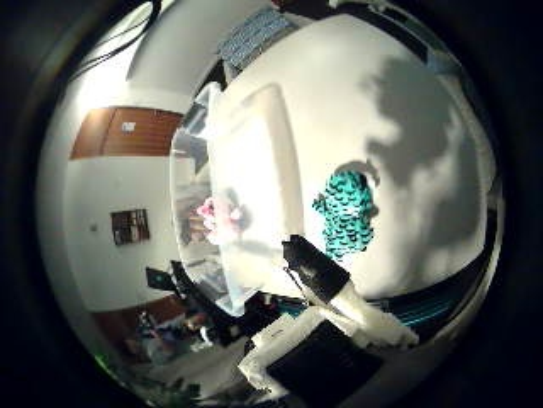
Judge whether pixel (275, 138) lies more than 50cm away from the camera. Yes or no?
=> No.
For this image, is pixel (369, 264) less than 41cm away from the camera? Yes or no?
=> Yes.
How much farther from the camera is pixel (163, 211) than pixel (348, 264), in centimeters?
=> 177.1
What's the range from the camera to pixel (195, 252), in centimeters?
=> 37.0
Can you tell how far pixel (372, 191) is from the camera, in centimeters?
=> 15.2
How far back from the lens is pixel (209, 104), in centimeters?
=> 16.7
